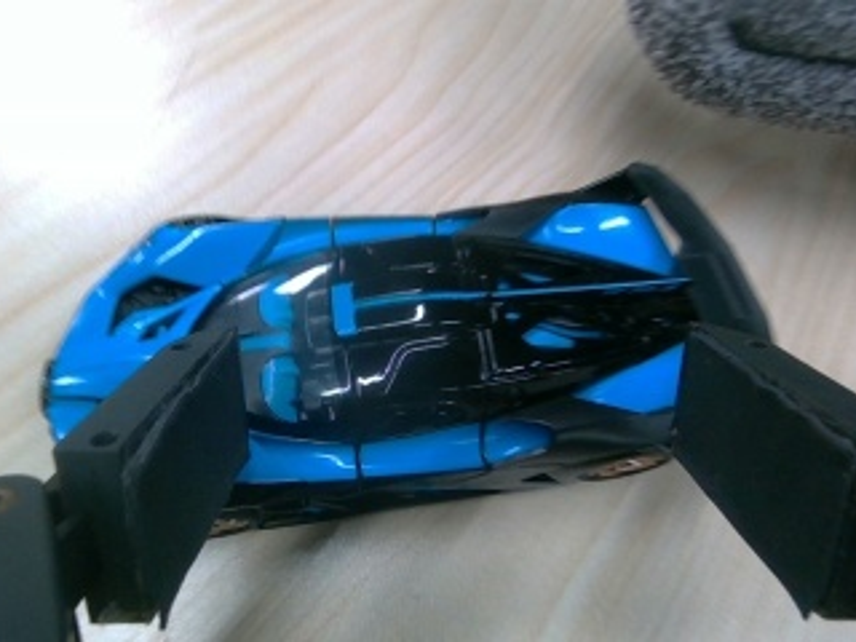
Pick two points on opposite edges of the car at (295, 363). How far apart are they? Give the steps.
True span ~ 15.1 cm
Endpoints: (45, 397), (755, 302)
Span in the image = sqrt((755 - 45)**2 + (397 - 302)**2) = 716 px
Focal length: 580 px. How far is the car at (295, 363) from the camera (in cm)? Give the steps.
Distance from the camera = focal length * true span / span in the image = 580 * 15.1 / 716 = 12.2 cm
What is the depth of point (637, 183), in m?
0.14
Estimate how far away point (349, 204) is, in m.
0.17
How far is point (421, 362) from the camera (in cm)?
11.1
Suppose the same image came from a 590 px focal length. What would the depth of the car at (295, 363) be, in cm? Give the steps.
Distance from the camera = focal length * true span / span in the image = 590 * 15.1 / 716 = 12.4 cm
